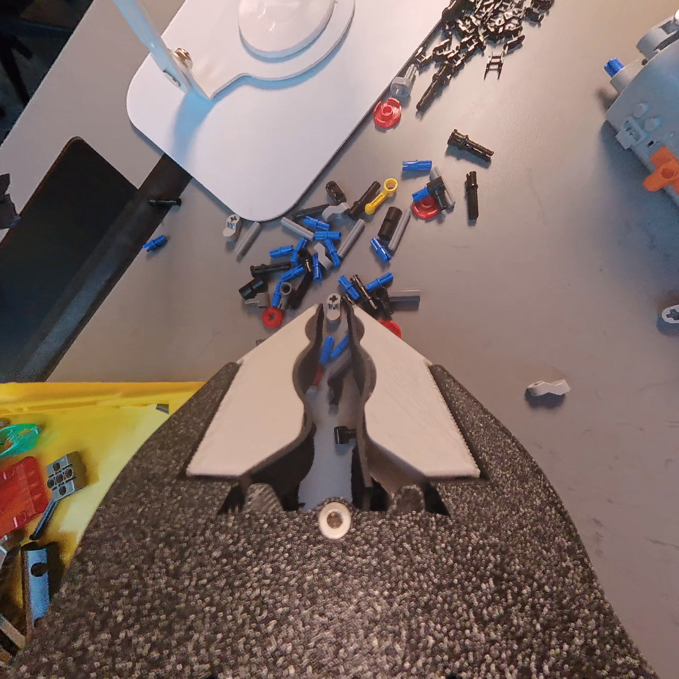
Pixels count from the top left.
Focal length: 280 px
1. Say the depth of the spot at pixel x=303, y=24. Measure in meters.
0.168 m
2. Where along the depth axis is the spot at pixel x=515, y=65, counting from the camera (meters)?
0.151 m
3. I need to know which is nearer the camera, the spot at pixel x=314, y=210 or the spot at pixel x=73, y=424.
the spot at pixel x=314, y=210
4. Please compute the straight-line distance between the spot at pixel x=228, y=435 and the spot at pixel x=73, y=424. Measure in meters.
0.202 m
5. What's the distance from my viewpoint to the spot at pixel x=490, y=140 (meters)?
0.151 m
